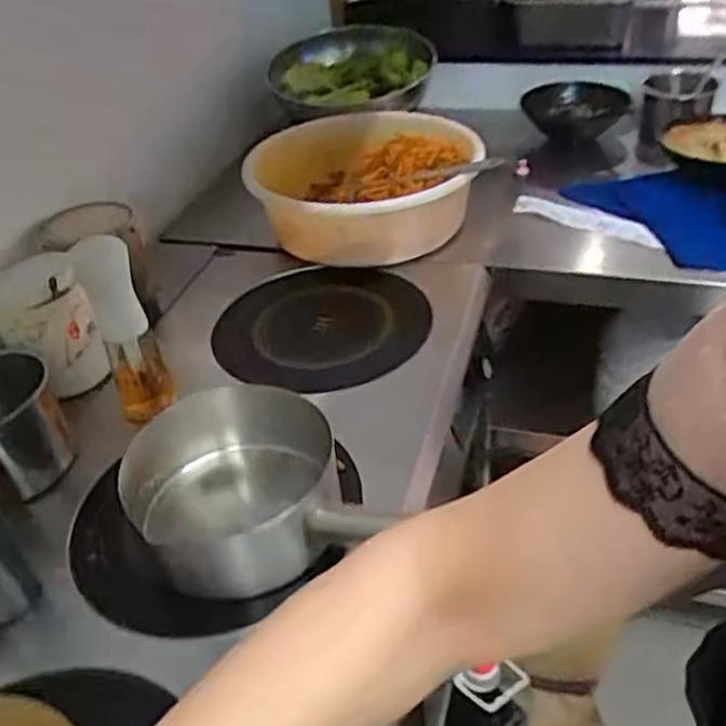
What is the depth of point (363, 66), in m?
1.274
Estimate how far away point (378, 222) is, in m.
1.061
